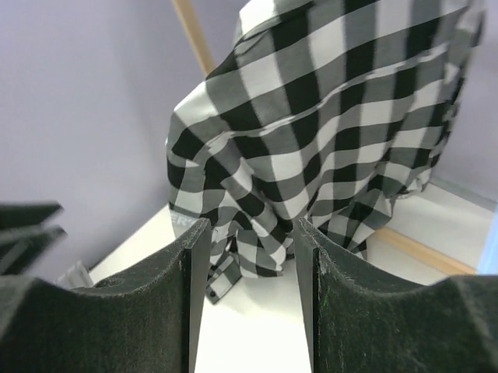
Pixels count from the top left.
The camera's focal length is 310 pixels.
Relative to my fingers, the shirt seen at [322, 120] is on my right.
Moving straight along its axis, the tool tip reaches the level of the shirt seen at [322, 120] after 235 mm.
